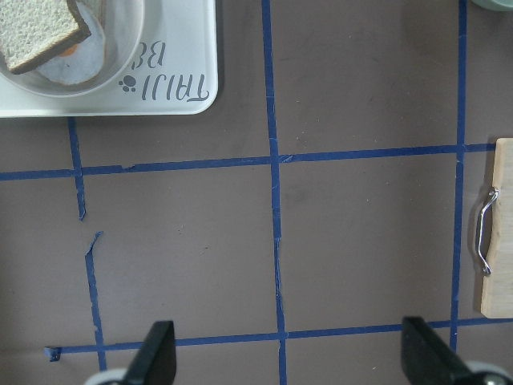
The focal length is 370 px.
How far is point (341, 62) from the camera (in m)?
0.449
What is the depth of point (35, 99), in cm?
44.8
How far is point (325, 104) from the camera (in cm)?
45.7
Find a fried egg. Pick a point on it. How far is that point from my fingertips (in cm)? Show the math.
Where the fingertips would meet: pixel (285, 326), depth ≈ 16.0 cm
Fried egg: pixel (78, 63), depth ≈ 43.7 cm
Forward = object depth - fingertip depth = 43.7 - 16.0 = 27.7 cm
Right of the fingertips ≈ -22.2 cm
Down from the fingertips ≈ -20.9 cm
Straight-line distance = sqrt(forward^2 + right^2 + down^2) = sqrt(27.7^2 + (-22.2)^2 + (-20.9)^2) = 41.2 cm
